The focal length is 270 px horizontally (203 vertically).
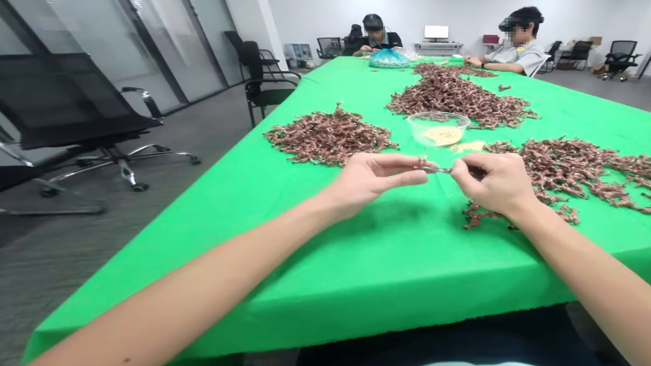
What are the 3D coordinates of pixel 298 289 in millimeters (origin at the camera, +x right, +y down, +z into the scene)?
(-23, 142, 318)

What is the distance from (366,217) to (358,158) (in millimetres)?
112

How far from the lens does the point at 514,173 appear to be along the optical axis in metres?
0.250

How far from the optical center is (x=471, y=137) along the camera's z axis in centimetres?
55.6

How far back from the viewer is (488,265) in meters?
0.268

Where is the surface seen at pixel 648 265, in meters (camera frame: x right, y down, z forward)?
(0.413, 0.154, 0.255)

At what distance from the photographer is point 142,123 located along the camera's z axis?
202.3cm

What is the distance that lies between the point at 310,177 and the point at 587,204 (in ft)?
1.462

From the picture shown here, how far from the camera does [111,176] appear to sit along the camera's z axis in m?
2.106

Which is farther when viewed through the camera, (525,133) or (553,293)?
(525,133)

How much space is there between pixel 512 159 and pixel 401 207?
0.179 m

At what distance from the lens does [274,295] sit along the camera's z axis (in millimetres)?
324

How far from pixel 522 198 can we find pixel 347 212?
19.7 cm

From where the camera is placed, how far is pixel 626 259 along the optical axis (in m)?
0.242

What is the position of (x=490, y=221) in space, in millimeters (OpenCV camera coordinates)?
(208, 72, 316)

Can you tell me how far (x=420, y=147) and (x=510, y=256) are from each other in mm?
348

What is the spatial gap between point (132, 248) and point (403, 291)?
0.324 m

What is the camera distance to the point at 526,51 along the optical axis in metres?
1.354

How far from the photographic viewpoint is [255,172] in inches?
21.16
